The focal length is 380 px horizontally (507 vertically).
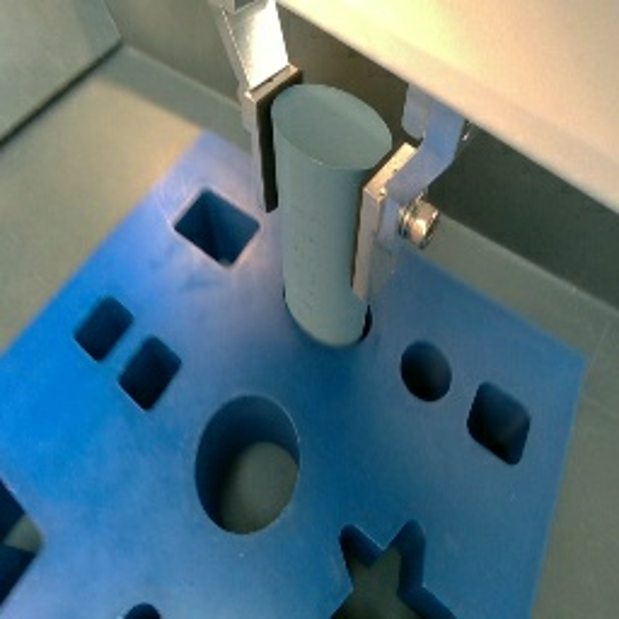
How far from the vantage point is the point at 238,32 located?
12.3 centimetres

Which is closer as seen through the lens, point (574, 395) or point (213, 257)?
point (574, 395)

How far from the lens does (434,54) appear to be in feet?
0.247

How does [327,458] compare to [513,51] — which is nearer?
[513,51]

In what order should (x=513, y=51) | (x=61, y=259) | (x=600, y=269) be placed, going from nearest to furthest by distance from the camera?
(x=513, y=51)
(x=600, y=269)
(x=61, y=259)

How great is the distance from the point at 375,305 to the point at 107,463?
0.426ft

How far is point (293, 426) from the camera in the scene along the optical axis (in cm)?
16.0

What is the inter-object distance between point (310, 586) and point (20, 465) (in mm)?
126

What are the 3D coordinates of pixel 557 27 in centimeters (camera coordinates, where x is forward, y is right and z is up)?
(6.4, 4.3, 3.6)

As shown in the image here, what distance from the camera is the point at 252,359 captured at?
0.570ft

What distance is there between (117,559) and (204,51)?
0.985 feet

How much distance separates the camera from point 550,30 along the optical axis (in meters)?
0.064

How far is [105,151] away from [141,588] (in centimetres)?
27.4

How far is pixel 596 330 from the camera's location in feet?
0.753

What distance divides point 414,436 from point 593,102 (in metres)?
0.114

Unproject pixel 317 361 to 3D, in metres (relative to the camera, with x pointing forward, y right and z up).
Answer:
(0.172, 0.007, -0.018)

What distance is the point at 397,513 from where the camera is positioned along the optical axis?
144 mm

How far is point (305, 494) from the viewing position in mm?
148

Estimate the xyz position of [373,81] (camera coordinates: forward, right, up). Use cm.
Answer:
(25.2, 4.8, 11.5)

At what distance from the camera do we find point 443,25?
7.4 centimetres

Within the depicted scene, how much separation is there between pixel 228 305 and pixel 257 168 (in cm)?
6.2

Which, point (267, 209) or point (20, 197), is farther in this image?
point (20, 197)

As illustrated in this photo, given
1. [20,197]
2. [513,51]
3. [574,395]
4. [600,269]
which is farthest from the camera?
[20,197]
